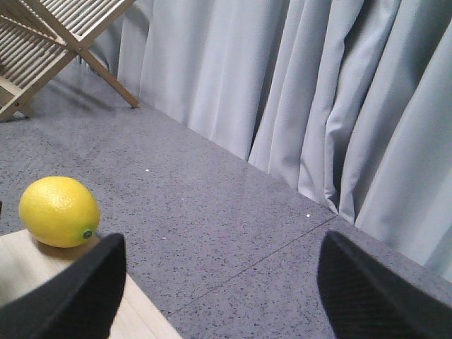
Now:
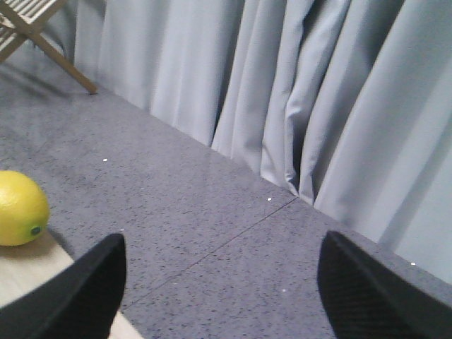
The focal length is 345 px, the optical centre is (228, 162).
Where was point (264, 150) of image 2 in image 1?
[302, 166]
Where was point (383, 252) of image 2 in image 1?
[430, 276]
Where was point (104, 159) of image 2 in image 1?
[146, 170]
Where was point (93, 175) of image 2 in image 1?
[136, 184]
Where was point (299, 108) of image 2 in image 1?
[339, 125]
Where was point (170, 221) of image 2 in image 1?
[210, 232]
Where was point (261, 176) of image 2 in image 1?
[299, 192]
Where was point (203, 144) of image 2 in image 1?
[240, 158]
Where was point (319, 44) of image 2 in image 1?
[364, 61]
